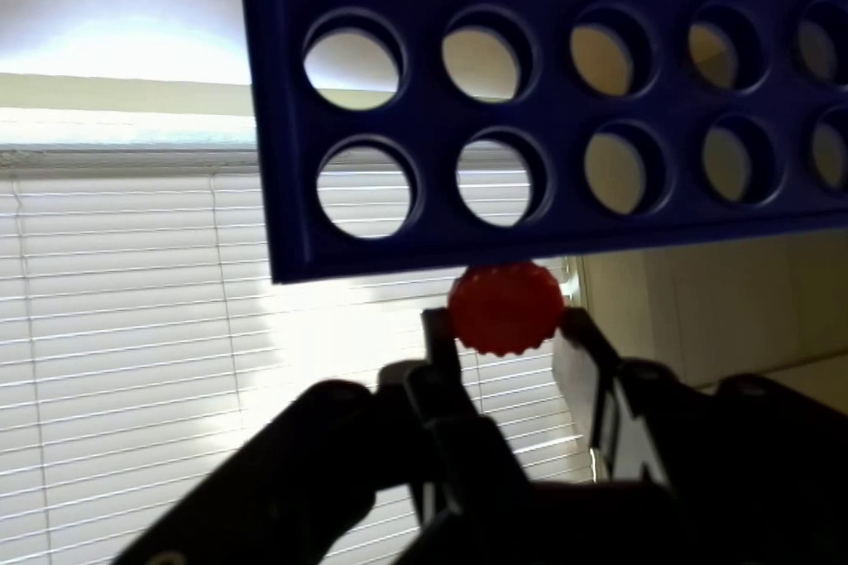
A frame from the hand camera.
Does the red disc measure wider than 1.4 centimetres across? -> yes
